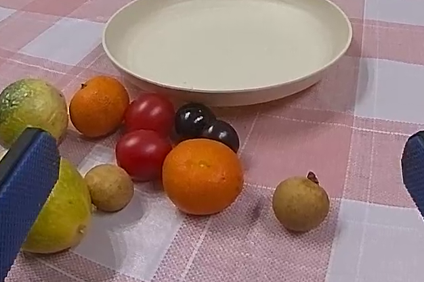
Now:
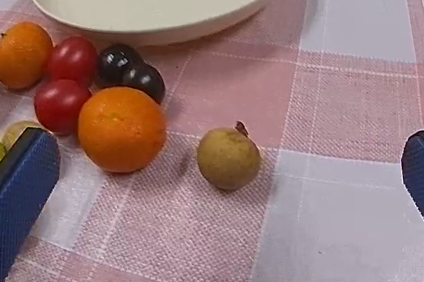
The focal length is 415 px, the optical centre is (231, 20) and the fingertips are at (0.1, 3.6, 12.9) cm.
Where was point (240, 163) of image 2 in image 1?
[315, 206]
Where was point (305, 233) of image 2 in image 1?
[367, 269]
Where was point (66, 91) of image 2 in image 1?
[146, 141]
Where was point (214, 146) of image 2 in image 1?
[291, 191]
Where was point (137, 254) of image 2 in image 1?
out of view
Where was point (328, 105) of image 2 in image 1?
[382, 162]
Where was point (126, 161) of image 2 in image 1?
[208, 204]
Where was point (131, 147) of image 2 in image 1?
[215, 191]
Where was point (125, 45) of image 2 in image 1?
[200, 104]
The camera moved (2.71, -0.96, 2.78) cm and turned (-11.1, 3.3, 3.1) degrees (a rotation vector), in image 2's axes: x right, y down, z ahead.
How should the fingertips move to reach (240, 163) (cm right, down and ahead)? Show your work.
Same point in image 1: (315, 206)
Lens distortion: too large to triangulate
Estimated depth ≈ 15.9 cm
Right of the camera ≈ 0.4 cm
Down from the camera ≈ 5.8 cm
From the fingertips = (right, down, depth) - fingertips = (0.4, 5.8, 15.9) - (0.1, 3.6, 12.9) = (0.3, 2.2, 3.0) cm
Between the fingers? no
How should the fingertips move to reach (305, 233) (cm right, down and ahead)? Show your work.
Same point in image 1: (367, 269)
Lens distortion: too large to triangulate
Estimated depth ≈ 15.2 cm
Right of the camera ≈ 3.1 cm
Down from the camera ≈ 8.8 cm
From the fingertips = (right, down, depth) - fingertips = (3.1, 8.8, 15.2) - (0.1, 3.6, 12.9) = (3.0, 5.2, 2.3) cm
Between the fingers? no
